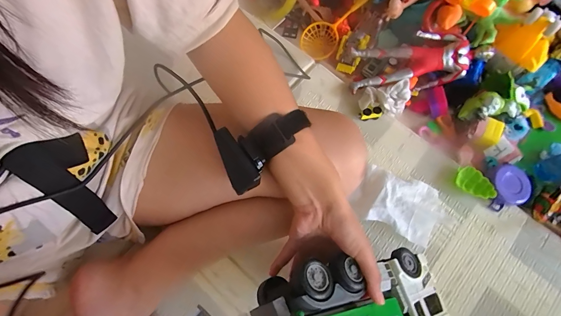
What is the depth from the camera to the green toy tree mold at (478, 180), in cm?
47.6
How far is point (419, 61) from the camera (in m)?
0.487
